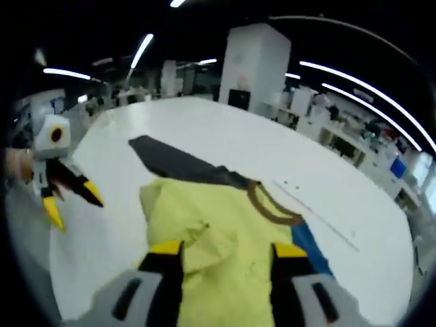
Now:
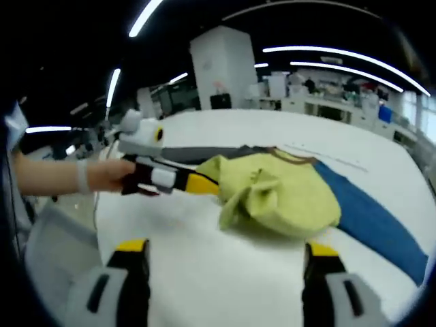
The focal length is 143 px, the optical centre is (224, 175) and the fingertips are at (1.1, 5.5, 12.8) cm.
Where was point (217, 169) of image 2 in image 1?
[153, 204]
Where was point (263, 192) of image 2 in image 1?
[186, 273]
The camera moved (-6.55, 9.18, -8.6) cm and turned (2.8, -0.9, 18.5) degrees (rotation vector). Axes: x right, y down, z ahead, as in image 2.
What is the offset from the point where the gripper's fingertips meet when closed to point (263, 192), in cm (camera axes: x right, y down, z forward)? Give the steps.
Match in image 1: (186, 273)
Lens distortion: too large to triangulate
Depth by eye ≈ 20.5 cm
Right of the camera = (x - centre x) * depth / focal length = (263 - 224) * 20.5 / 143 = 5.6 cm
Down from the camera = (y - centre y) * depth / focal length = (192 - 175) * 20.5 / 143 = 2.4 cm
From the fingertips = (right, down, depth) - fingertips = (5.6, 2.4, 20.5) - (1.1, 5.5, 12.8) = (4.5, -3.1, 7.7) cm
Would closing now pinch that exact spot? no
